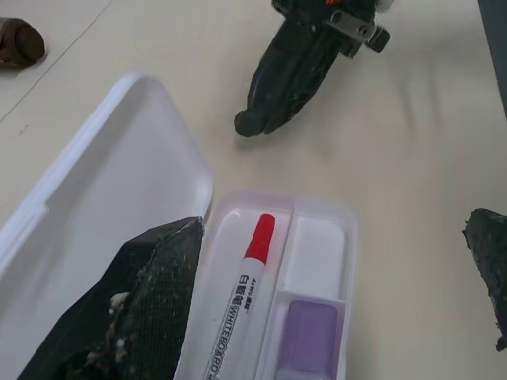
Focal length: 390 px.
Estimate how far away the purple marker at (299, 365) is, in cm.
17.8
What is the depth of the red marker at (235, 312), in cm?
21.1
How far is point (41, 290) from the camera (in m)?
0.127
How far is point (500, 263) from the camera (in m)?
0.085
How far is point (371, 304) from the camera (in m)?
0.209
